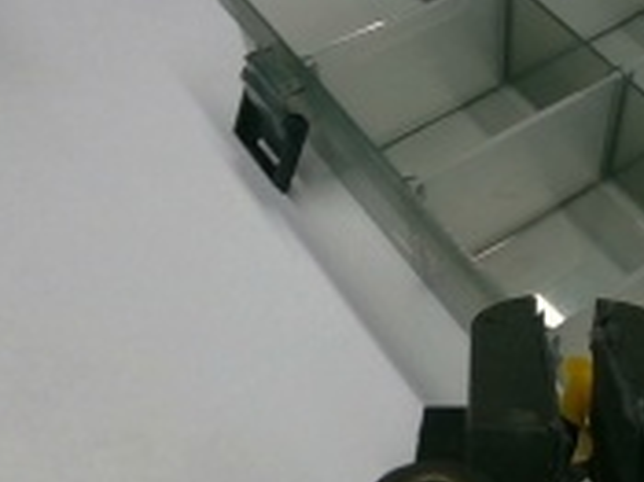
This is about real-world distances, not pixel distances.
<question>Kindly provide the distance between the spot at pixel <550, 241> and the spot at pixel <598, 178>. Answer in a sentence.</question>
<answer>The Euclidean distance from the spot at pixel <550, 241> to the spot at pixel <598, 178> measures 24 millimeters.</answer>
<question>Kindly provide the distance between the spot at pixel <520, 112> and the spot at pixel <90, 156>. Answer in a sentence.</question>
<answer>The Euclidean distance from the spot at pixel <520, 112> to the spot at pixel <90, 156> measures 129 millimeters.</answer>
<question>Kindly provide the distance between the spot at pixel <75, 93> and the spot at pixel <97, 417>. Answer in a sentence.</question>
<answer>The Euclidean distance from the spot at pixel <75, 93> to the spot at pixel <97, 417> measures 115 millimeters.</answer>
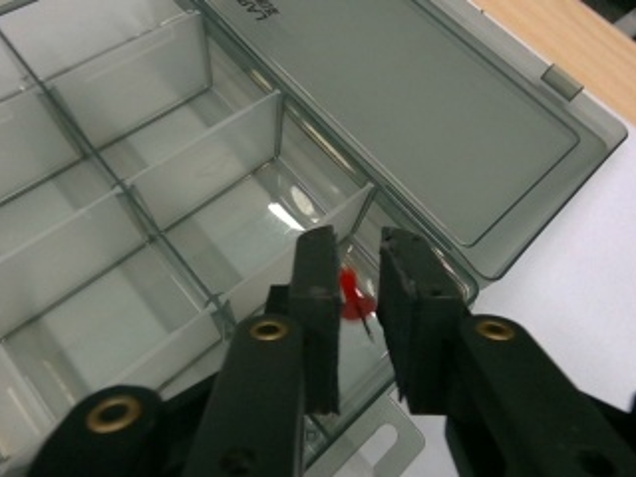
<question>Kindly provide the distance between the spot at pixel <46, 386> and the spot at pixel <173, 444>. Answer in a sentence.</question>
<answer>The Euclidean distance from the spot at pixel <46, 386> to the spot at pixel <173, 444> measures 116 millimeters.</answer>
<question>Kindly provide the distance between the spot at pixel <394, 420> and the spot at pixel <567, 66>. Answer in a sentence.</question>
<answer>The Euclidean distance from the spot at pixel <394, 420> to the spot at pixel <567, 66> measures 243 millimeters.</answer>
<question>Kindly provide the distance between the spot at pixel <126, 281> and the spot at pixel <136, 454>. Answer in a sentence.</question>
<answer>The Euclidean distance from the spot at pixel <126, 281> to the spot at pixel <136, 454> measures 125 millimeters.</answer>
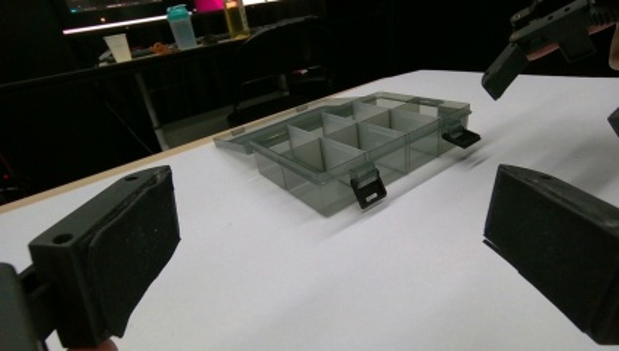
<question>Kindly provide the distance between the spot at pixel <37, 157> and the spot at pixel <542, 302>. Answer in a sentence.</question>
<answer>The Euclidean distance from the spot at pixel <37, 157> to the spot at pixel <542, 302> measures 1845 millimeters.</answer>
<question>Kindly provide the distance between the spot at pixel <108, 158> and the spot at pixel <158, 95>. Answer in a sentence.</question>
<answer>The Euclidean distance from the spot at pixel <108, 158> to the spot at pixel <158, 95> measures 433 millimeters.</answer>
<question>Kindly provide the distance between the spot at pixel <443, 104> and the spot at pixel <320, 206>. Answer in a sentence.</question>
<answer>The Euclidean distance from the spot at pixel <443, 104> to the spot at pixel <320, 206> measures 193 millimeters.</answer>
